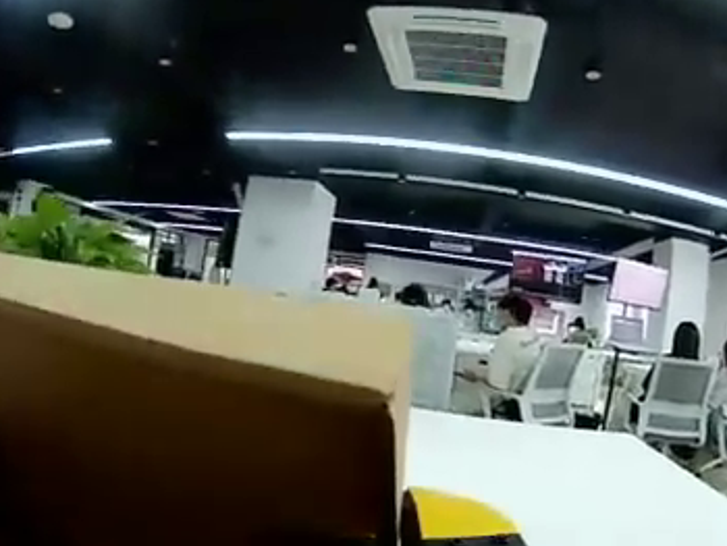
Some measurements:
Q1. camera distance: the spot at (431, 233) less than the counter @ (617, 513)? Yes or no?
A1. No

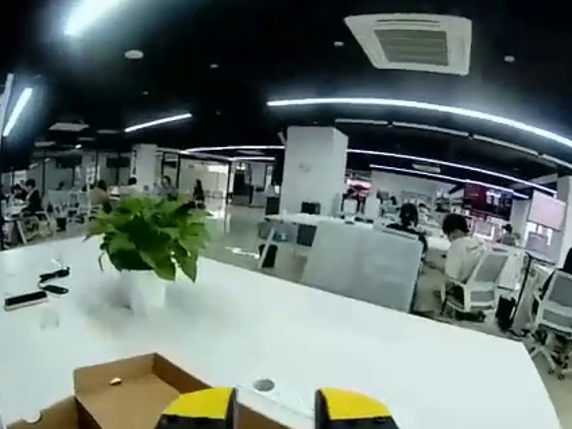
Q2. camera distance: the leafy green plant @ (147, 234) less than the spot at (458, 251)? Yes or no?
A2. Yes

